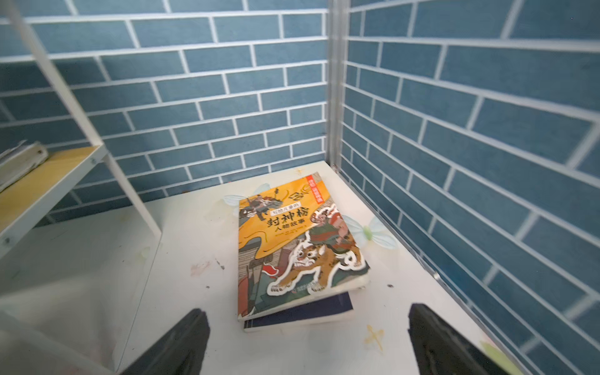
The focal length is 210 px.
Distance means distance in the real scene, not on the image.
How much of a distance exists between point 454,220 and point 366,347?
0.204 meters

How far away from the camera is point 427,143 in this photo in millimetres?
319

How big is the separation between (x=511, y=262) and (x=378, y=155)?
256 millimetres

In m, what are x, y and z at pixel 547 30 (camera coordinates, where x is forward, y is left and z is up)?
(0.184, -0.213, 0.135)

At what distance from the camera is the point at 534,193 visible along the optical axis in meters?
0.211

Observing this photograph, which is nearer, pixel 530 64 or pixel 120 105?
pixel 530 64

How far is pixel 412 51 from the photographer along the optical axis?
0.309 meters

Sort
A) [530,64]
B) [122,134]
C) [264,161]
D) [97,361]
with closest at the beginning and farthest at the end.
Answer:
[530,64] → [97,361] → [122,134] → [264,161]

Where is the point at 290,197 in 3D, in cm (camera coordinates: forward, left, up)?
(41.9, 2.5, -0.5)

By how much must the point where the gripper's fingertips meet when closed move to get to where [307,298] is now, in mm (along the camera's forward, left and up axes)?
(170, -5, -72)

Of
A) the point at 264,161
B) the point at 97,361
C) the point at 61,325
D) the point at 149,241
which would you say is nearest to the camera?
the point at 97,361

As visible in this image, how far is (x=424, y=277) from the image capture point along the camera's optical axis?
0.300m

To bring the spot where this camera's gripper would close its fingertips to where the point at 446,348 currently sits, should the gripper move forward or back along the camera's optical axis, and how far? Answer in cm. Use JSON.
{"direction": "back", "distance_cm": 2.8}

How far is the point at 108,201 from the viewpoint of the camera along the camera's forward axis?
0.472 meters

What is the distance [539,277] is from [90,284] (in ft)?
1.903

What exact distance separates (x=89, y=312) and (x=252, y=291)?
0.735 feet

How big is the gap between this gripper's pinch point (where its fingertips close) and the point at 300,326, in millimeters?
191

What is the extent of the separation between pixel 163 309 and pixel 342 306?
0.237 m

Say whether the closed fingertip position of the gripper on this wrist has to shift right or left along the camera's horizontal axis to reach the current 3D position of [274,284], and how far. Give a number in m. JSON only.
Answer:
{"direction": "left", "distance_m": 0.038}

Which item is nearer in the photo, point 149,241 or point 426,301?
point 426,301

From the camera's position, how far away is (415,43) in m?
0.301

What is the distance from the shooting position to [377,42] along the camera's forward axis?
36.5cm

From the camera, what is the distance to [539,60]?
19.0 cm

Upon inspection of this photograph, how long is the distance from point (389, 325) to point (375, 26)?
0.430 m

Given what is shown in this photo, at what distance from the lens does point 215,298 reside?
0.955 feet

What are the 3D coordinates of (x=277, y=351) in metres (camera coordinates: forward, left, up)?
(0.239, 0.029, -0.166)

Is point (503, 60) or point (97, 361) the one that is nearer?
point (503, 60)
